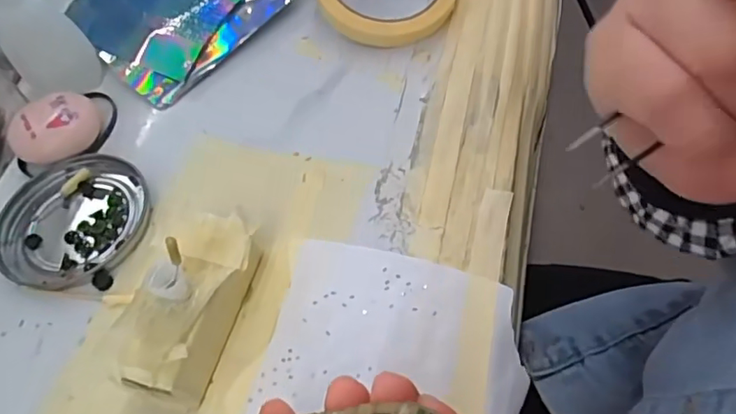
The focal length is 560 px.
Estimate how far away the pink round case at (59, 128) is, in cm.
32.7
